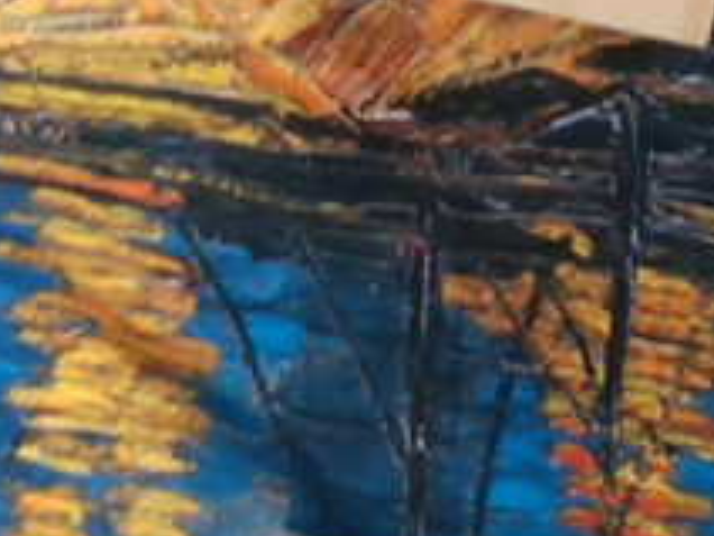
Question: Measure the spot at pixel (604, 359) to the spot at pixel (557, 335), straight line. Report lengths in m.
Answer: 0.014

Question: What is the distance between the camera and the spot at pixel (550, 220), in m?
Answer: 0.397

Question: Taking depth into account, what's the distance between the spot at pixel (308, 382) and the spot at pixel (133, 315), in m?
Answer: 0.050

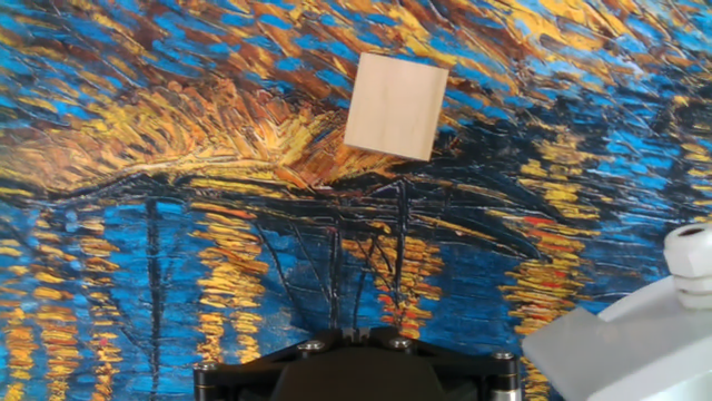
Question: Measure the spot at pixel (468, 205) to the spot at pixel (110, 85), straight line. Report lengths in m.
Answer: 0.296

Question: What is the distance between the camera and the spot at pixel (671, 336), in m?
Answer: 0.239

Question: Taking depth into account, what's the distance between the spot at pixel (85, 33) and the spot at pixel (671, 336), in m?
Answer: 0.435

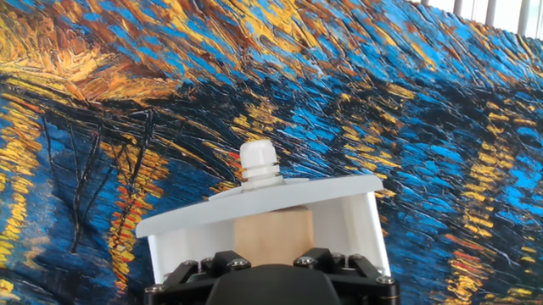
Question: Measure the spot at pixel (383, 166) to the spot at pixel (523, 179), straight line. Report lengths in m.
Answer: 0.171

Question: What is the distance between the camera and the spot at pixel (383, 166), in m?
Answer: 0.460

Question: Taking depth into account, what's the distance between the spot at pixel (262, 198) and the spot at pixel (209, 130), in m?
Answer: 0.208

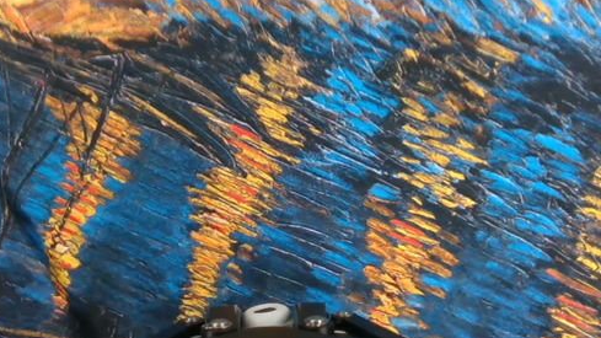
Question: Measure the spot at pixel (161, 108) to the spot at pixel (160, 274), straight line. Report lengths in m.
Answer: 0.135

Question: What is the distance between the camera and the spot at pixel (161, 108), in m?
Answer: 0.447

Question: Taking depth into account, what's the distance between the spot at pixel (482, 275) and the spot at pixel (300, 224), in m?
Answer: 0.150

